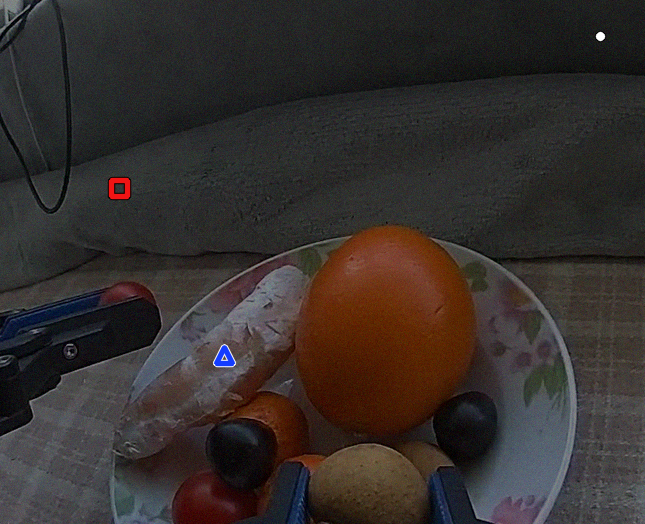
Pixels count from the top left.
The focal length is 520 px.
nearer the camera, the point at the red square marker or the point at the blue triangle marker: point at the blue triangle marker
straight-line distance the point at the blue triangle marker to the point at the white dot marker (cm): 21.9
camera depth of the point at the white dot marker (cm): 20.8
